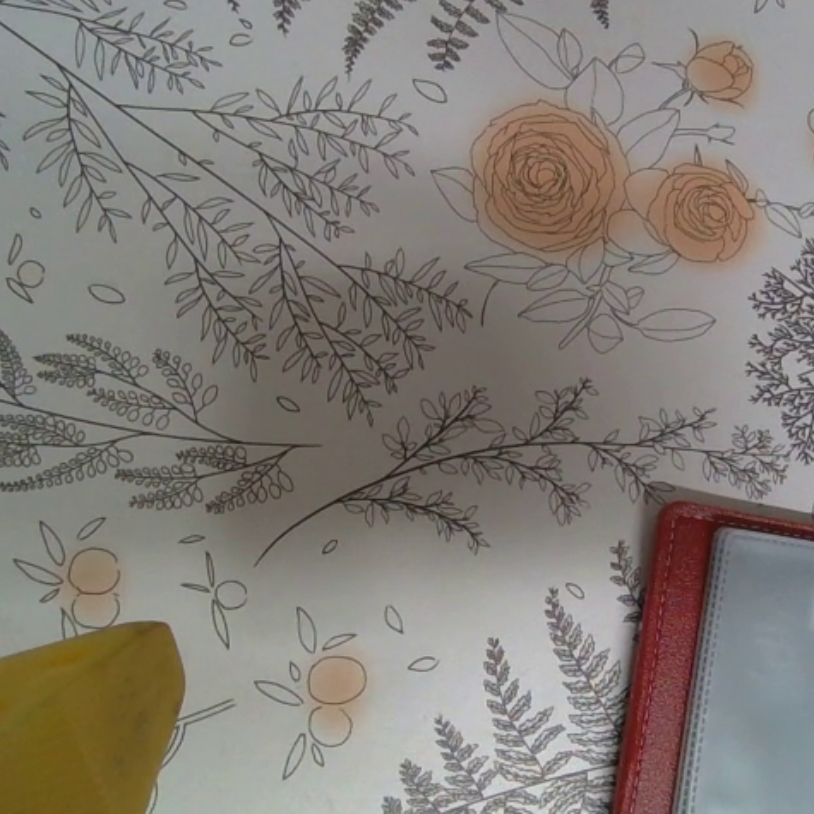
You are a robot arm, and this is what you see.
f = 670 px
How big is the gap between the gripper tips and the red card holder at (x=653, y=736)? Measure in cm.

8.3

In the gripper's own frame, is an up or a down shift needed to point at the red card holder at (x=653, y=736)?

down

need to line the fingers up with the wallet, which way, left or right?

right

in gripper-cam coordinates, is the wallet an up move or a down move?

down

